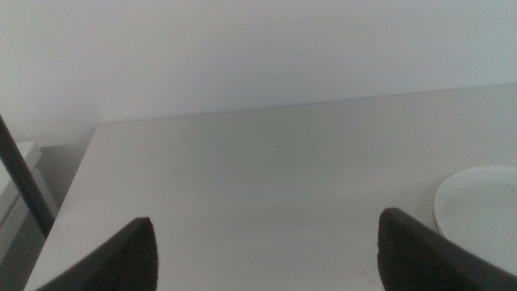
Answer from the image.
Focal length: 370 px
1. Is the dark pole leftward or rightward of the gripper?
Left
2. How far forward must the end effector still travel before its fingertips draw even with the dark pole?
25.6 cm
